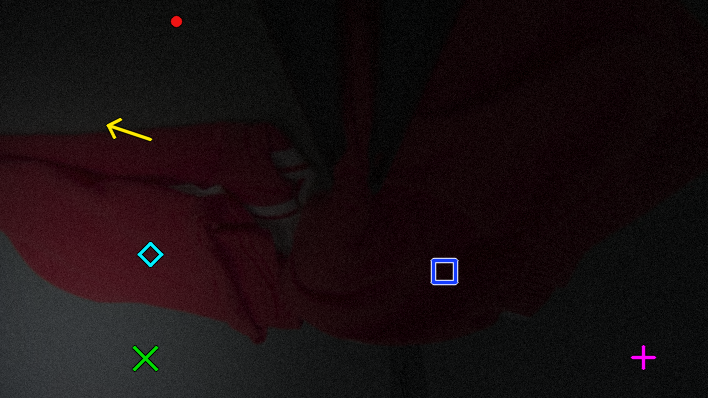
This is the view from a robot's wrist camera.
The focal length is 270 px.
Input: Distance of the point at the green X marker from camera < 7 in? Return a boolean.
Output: False
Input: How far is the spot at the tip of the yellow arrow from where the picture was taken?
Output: 5.1 in
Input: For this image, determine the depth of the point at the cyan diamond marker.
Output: 5.8 in
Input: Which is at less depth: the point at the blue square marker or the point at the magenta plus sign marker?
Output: The point at the blue square marker
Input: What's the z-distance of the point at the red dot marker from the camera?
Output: 3.9 in
